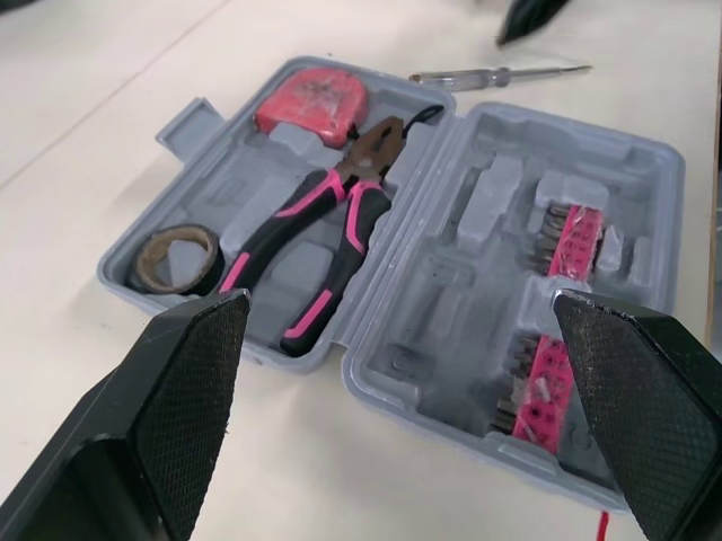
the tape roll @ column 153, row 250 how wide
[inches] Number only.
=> 1.8
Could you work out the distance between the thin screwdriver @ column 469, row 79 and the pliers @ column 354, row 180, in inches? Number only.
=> 5.3
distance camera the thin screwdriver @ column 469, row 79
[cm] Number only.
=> 31.2
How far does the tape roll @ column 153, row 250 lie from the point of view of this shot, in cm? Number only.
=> 22.6
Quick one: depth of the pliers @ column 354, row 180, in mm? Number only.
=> 246
